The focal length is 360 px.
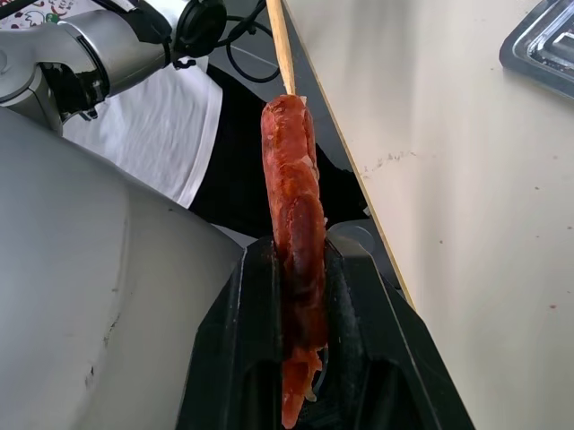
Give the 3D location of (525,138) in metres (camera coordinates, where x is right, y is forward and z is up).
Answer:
(0.125, 0.180, 0.040)

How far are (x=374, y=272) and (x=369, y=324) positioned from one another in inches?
0.51

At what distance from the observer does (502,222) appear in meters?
0.177

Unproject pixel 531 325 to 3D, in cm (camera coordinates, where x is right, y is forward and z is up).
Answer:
(11.2, 15.7, -5.0)

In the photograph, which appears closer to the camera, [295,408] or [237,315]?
[237,315]

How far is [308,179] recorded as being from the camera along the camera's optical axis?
9.2cm

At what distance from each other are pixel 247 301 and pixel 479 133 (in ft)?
0.610

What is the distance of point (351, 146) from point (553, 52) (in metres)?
0.122

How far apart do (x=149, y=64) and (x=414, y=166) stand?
0.265 meters

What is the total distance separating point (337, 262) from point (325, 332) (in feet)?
0.059

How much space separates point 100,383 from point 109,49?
0.274 metres

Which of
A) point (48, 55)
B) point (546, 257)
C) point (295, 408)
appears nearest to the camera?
point (295, 408)

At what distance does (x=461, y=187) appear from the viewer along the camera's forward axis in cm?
19.5

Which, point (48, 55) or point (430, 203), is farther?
point (48, 55)

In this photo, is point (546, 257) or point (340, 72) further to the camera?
point (340, 72)

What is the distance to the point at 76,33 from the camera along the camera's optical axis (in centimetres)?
28.9

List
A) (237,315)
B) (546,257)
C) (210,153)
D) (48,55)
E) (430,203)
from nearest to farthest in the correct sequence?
1. (237,315)
2. (546,257)
3. (430,203)
4. (48,55)
5. (210,153)

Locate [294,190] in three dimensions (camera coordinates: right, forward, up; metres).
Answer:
(0.003, 0.089, 0.006)

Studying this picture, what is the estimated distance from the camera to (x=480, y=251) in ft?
0.589

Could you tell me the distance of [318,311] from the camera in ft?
0.268

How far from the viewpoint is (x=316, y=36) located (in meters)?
0.318

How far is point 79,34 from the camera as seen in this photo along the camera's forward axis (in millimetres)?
290

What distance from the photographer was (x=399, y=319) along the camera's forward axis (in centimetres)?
6.4
